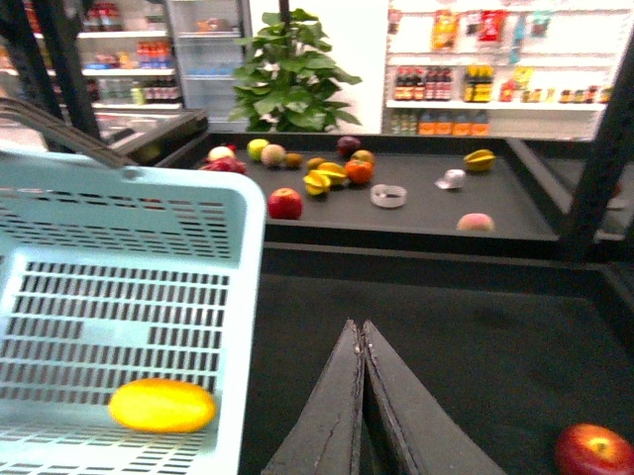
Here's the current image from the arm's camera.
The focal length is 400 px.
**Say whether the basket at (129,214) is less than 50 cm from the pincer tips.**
yes

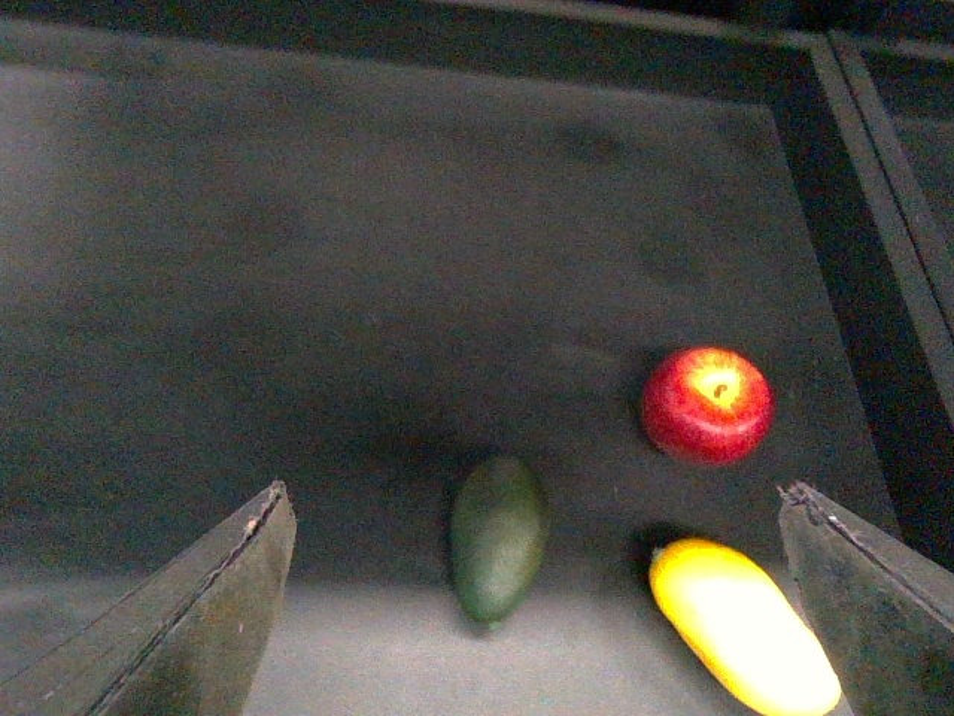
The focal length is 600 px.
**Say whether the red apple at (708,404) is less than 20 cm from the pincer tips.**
no

